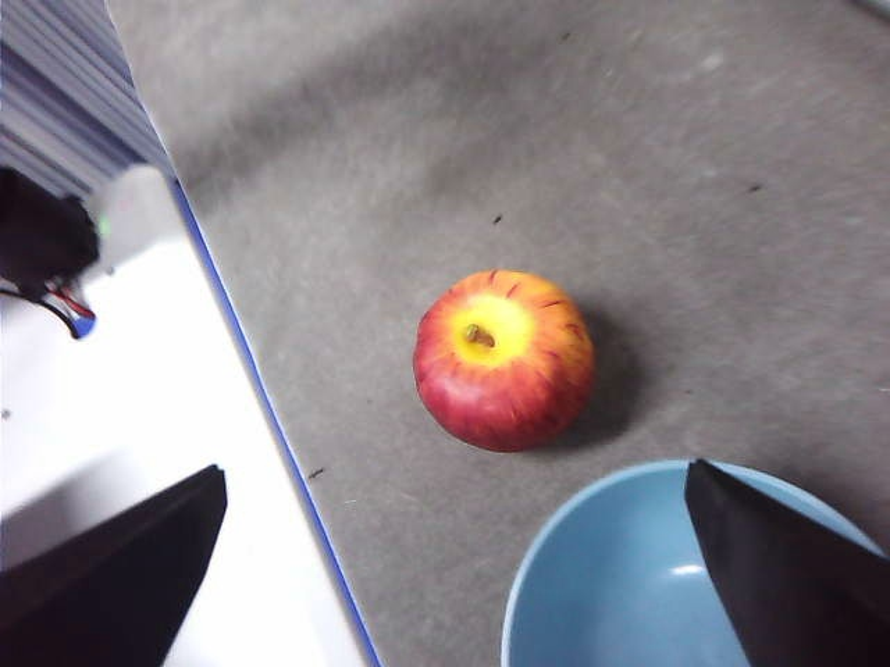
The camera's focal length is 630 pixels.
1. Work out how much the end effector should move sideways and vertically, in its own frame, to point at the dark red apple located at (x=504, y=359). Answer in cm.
Right: 1.7 centimetres and down: 2.2 centimetres
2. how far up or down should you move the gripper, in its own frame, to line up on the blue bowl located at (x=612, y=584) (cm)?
Down: 10.0 centimetres
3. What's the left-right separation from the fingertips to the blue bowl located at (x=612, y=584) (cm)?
Right: 5.7 centimetres
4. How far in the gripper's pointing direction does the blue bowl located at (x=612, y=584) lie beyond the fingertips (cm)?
8.0 centimetres
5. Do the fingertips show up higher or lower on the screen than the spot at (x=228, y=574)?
Higher
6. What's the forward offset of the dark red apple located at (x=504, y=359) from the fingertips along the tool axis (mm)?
110 millimetres
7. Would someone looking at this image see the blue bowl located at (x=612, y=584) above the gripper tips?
No
